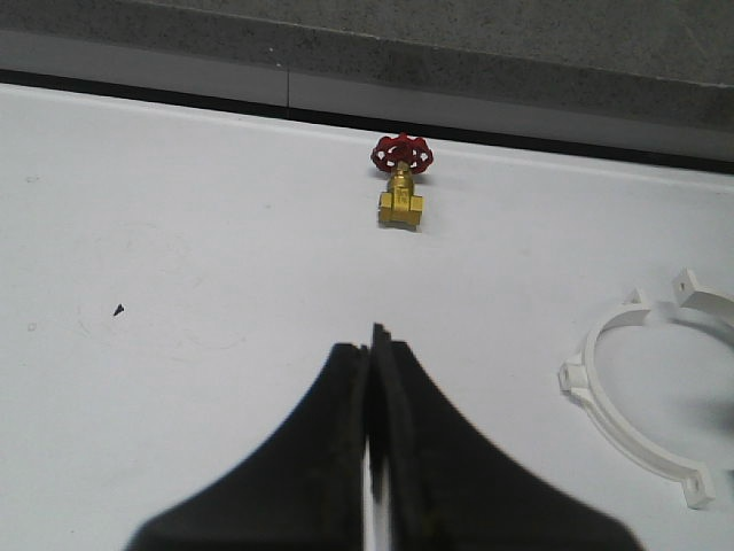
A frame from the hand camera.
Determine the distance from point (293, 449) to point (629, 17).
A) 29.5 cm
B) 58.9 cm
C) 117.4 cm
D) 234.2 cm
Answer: B) 58.9 cm
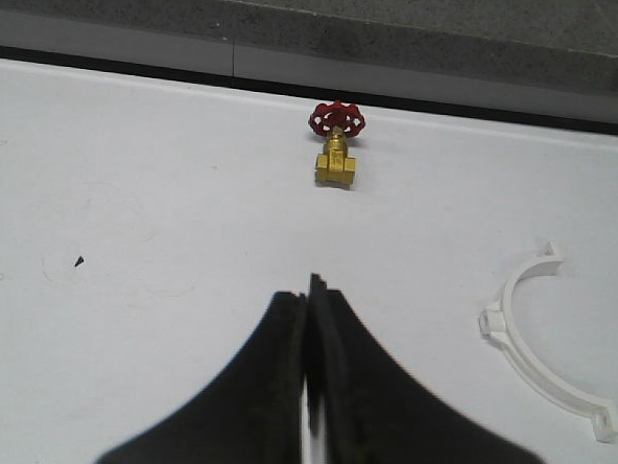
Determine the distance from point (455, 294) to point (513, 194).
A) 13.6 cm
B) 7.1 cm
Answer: A) 13.6 cm
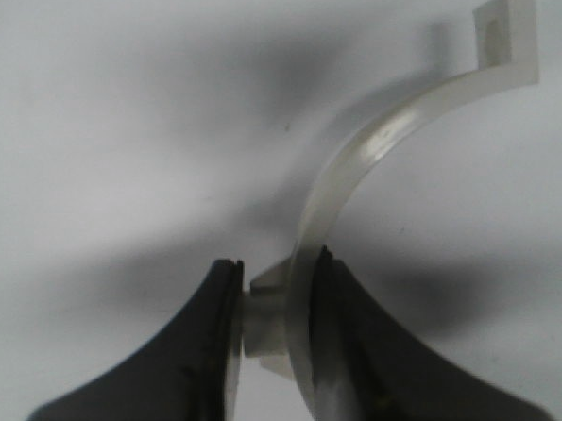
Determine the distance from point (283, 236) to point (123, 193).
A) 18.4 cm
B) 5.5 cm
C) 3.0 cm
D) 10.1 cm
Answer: B) 5.5 cm
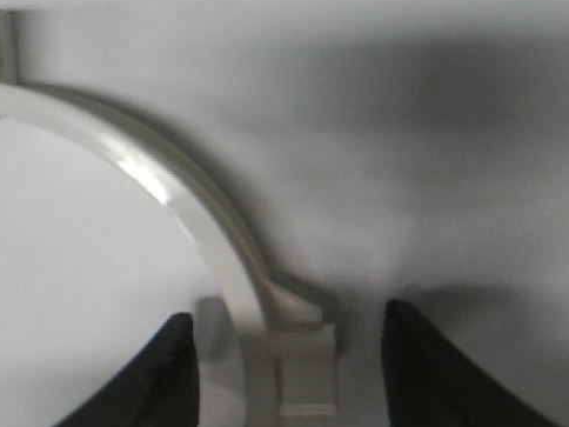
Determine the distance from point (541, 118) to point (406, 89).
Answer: 2.8 cm.
